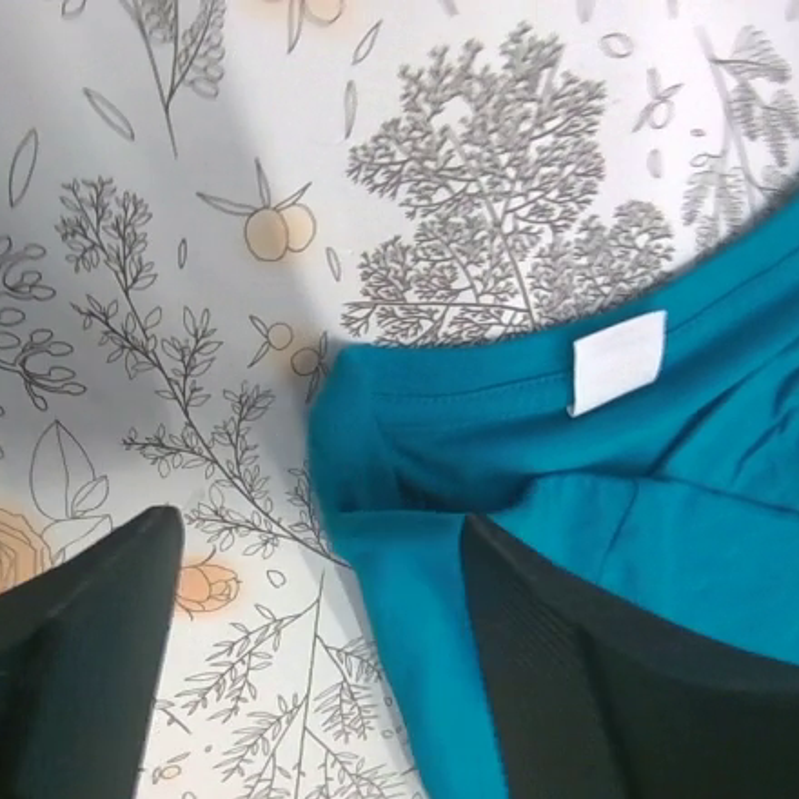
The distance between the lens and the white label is 18 cm.
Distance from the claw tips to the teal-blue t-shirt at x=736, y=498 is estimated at 15 cm.
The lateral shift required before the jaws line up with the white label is 8 cm to the right.
